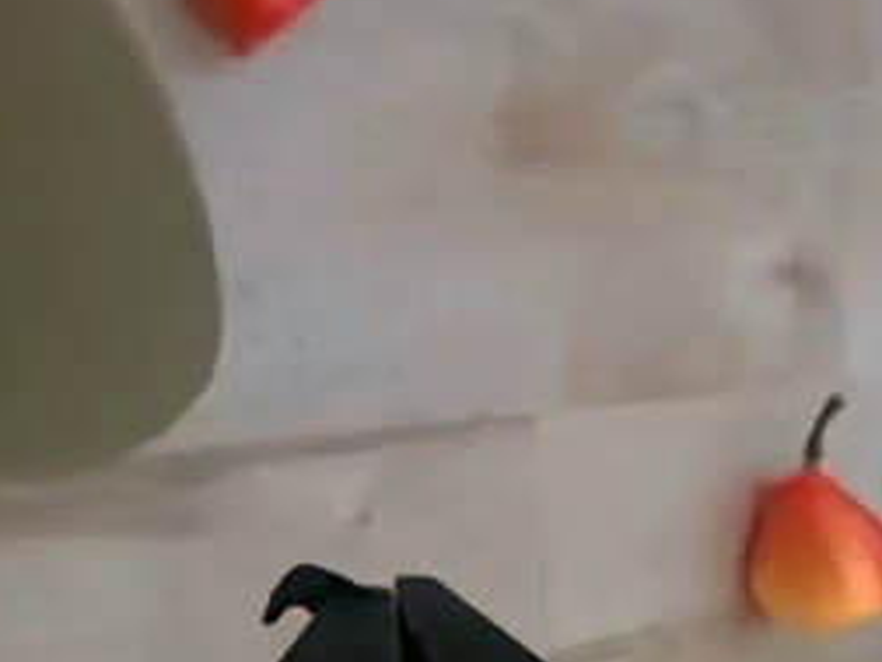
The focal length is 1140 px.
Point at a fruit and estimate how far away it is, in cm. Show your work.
Position in the image: (824, 551)
Opposite edges: (751, 545), (863, 504)
Size in pixels = √((863 - 751)² + (545 - 504)²) = 119 px
Actual size ≈ 2.4 cm
Depth = focal length × actual size / size in pixels = 1140 × 2.4 / 119 = 23.0 cm
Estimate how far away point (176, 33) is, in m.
0.18
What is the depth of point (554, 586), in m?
0.22
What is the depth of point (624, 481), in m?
0.23
